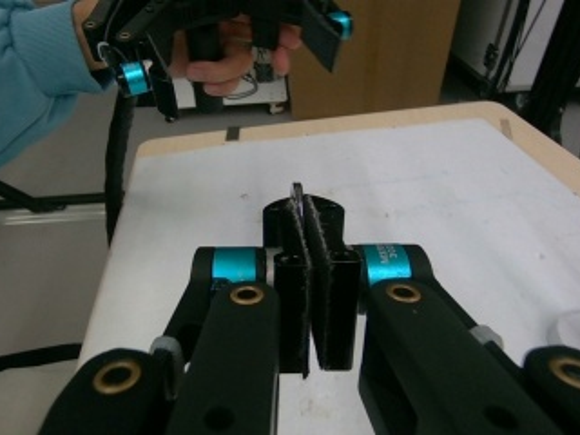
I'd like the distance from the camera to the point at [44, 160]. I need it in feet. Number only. 6.5
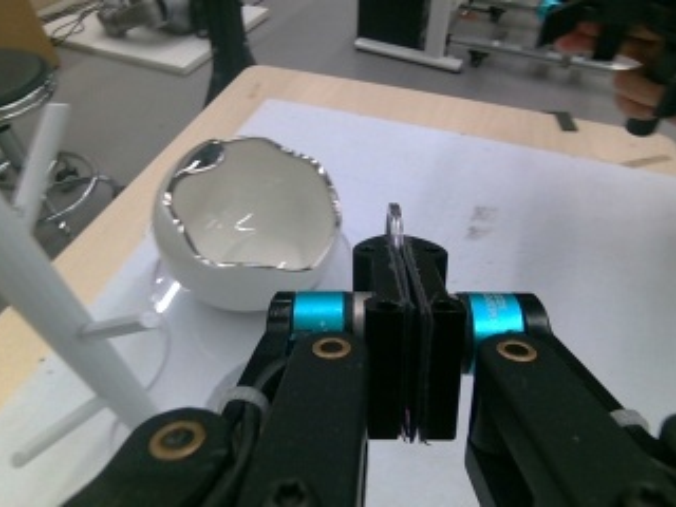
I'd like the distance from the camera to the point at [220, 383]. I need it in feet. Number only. 1.1
